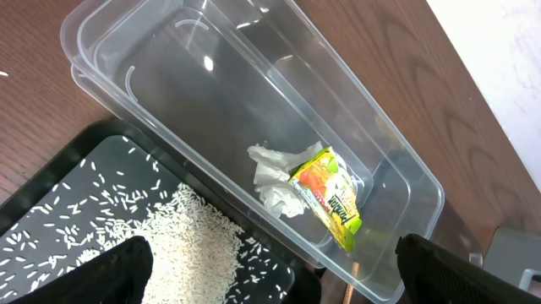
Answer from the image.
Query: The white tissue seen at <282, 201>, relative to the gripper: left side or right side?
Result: Confirmed: right.
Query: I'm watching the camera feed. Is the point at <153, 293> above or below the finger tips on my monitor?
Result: The point at <153, 293> appears below the finger tips in the 2D image.
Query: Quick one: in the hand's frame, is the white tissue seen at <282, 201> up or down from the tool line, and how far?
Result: You'd move 8.6 centimeters down.
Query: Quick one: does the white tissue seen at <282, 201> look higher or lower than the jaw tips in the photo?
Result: In the photo, the white tissue seen at <282, 201> appears higher than the jaw tips.
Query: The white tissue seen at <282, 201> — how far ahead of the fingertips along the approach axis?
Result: About 14.6 centimeters along the axis.
